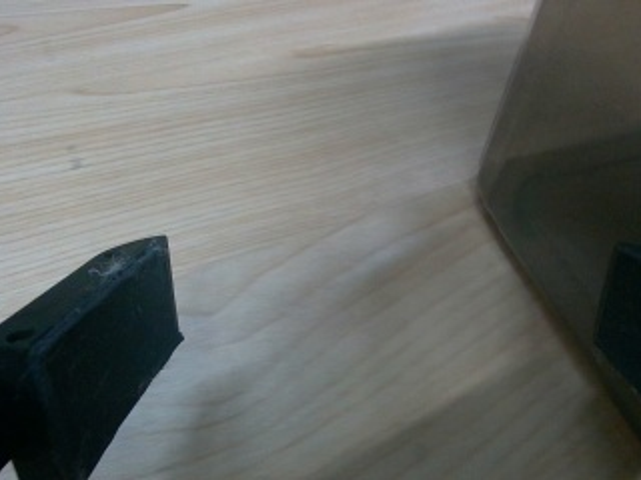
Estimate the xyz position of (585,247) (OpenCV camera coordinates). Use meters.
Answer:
(0.062, 0.002, 0.098)

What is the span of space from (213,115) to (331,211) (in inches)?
2.52

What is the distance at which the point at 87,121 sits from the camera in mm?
166

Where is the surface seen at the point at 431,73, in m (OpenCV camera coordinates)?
(0.051, -0.077, 0.197)

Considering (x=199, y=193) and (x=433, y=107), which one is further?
(x=433, y=107)

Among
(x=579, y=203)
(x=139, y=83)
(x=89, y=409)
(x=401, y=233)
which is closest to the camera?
(x=89, y=409)

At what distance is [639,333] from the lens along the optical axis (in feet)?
0.25

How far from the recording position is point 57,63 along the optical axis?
0.18 m

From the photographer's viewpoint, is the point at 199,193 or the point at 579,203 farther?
the point at 199,193

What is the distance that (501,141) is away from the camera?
12.9cm

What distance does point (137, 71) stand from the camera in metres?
0.18

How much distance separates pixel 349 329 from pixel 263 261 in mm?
34

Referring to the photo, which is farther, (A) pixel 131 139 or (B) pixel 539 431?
(A) pixel 131 139

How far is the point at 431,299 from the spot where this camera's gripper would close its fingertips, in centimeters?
2.8

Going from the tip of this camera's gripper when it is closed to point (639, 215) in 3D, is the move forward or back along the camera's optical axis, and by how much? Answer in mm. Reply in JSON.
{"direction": "back", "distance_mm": 29}

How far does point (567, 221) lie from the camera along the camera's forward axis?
0.335 ft

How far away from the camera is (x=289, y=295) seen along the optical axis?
0.13 metres

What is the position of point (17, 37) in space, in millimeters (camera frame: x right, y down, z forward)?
(-128, -86, 191)

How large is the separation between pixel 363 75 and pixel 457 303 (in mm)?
113

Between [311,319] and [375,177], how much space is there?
0.199 ft

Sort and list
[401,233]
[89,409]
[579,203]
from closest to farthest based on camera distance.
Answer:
[89,409], [579,203], [401,233]

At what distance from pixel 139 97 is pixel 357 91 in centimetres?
8.8

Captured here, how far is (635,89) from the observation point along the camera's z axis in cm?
7.9

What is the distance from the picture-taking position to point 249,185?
6.02 inches

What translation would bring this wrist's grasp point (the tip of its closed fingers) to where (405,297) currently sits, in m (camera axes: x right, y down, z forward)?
(0.010, 0.010, 0.019)

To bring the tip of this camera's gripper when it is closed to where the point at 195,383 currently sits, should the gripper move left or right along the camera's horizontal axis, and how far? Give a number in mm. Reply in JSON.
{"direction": "left", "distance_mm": 48}

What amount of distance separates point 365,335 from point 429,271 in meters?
0.03
